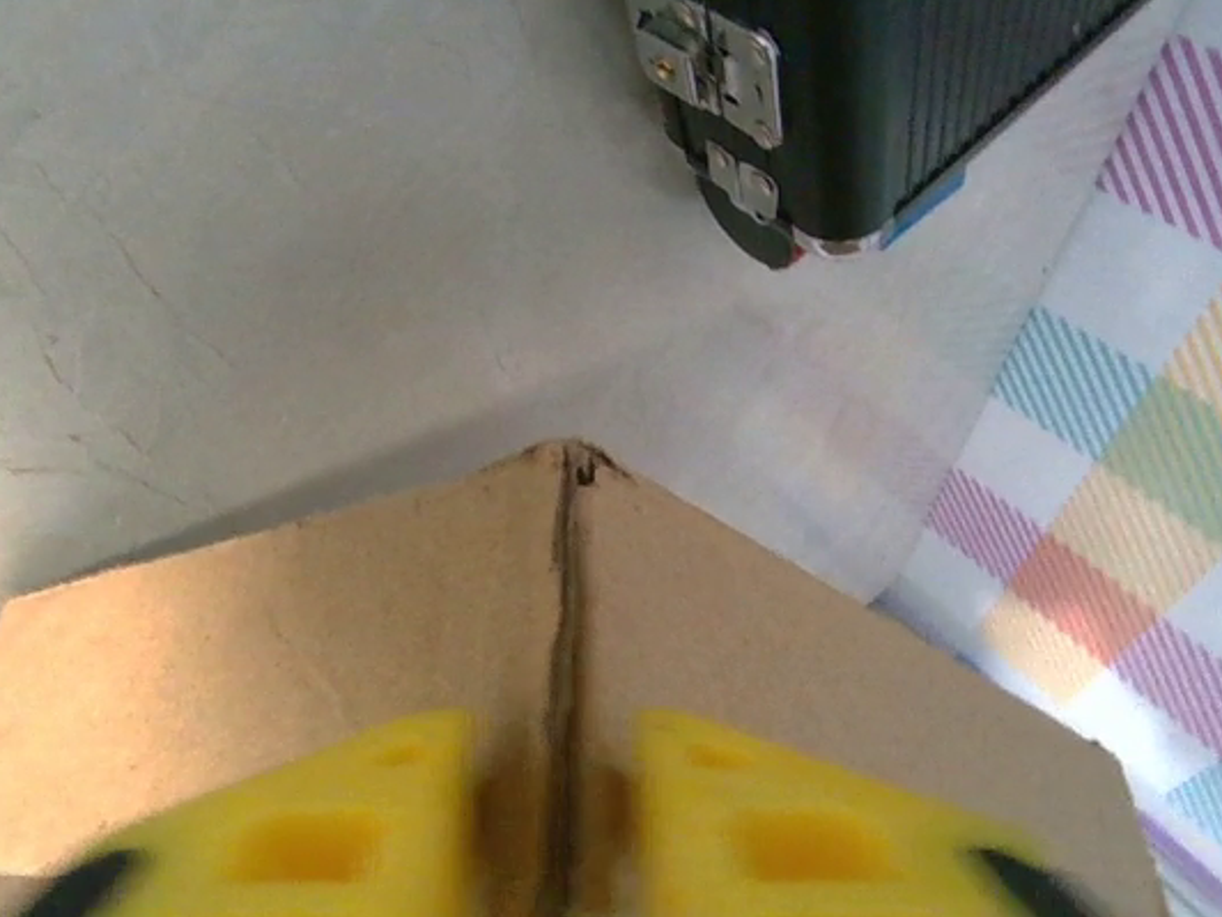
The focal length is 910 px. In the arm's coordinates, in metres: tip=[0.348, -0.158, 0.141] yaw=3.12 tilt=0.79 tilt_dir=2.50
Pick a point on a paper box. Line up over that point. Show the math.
Paper box: pixel (237, 665)
Going straight down, the gripper lands at: (550, 753)
Gap right in the picture: about -0.020 m
Gap up in the picture: about -0.039 m, after correcting for the viewing angle (in raw pixels, the point is above the landing spot)
Picture right, in the arm's axes = (cos(yaw), sin(yaw)) = (cos(3.12), sin(3.12)) = (-1.000, 0.022)
Picture up, in the arm's axes = (-sin(yaw), cos(yaw)) = (-0.022, -1.000)
Move = gap right * picture right + gap up * picture up = -0.020 * (-1.000, 0.022) + (-0.039) * (-0.022, -1.000) = (0.021, 0.039) m
Goal = tip + move = (0.348, -0.158) + (0.021, 0.039) = (0.369, -0.119) m
Distance to move = sqrt(0.021^2 + 0.039^2) = 0.044 m
Lined up before the move (within 0.02 m)? 0.044 >= 0.02, so no
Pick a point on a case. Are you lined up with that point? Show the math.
Case: pixel (926, 21)
Going straight down, the gripper lands at: (550, 753)
Gap right in the picture: about 0.127 m
Gap up in the picture: about 0.017 m
Picture right, in the arm's axes = (cos(yaw), sin(yaw)) = (cos(3.12), sin(3.12)) = (-1.000, 0.022)
Picture up, in the arm's axes = (-sin(yaw), cos(yaw)) = (-0.022, -1.000)
Move = gap right * picture right + gap up * picture up = 0.127 * (-1.000, 0.022) + 0.017 * (-0.022, -1.000) = (-0.127, -0.014) m
Goal = tip + move = (0.348, -0.158) + (-0.127, -0.014) = (0.221, -0.172) m
Distance to move = sqrt((-0.127)^2 + (-0.014)^2) = 0.128 m
Lined up (within 0.02 m)? 0.128 >= 0.02, so no
